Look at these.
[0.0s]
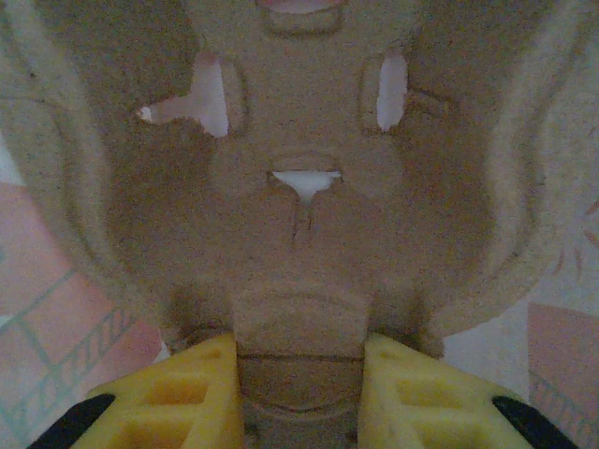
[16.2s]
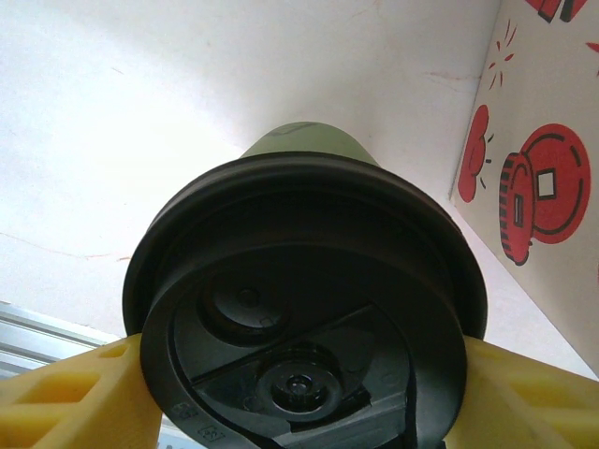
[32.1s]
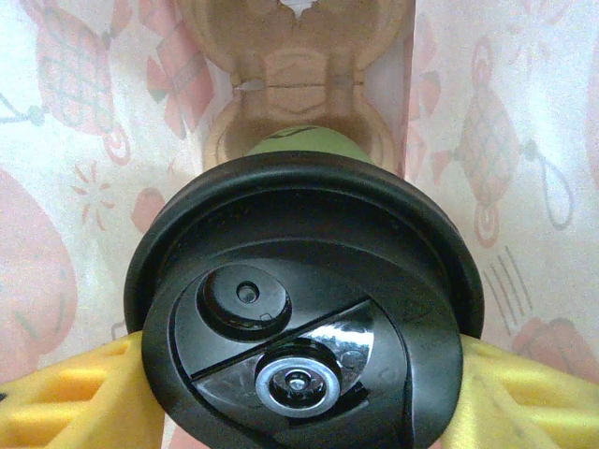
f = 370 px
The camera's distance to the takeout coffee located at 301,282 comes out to 72 millimetres.
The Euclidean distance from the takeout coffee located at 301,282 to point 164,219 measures 31 millimetres.
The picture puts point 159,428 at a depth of 86 millimetres.
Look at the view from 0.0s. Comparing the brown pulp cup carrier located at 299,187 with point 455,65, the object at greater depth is the brown pulp cup carrier located at 299,187.
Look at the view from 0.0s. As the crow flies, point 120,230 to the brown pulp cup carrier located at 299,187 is 48 millimetres.
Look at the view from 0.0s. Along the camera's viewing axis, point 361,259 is 88 millimetres out.
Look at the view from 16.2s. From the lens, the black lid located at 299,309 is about 72 millimetres away.
